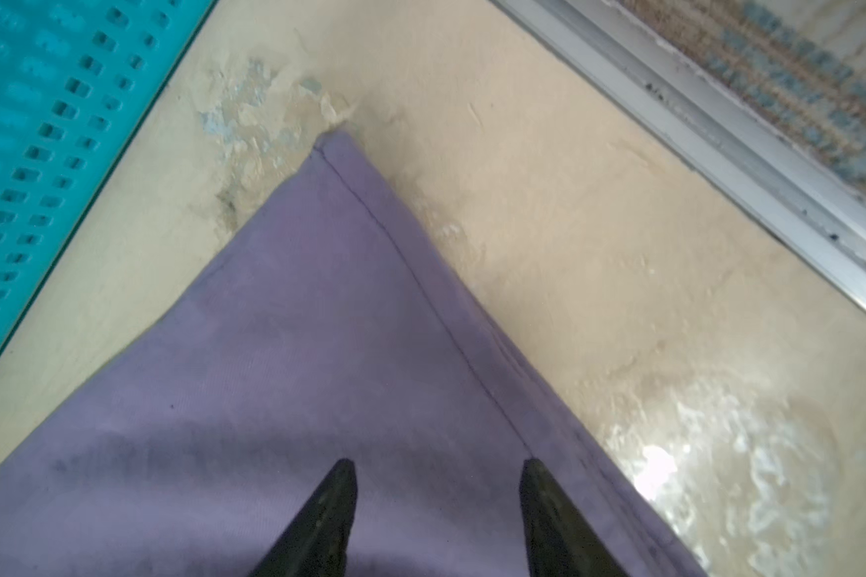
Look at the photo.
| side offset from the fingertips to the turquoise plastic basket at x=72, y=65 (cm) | 14.9 to the left |
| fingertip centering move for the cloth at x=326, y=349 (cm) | 4.9 to the left / 0.3 up |
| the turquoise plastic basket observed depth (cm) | 13.4 |
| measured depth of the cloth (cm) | 14.5 |
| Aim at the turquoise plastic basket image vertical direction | up |
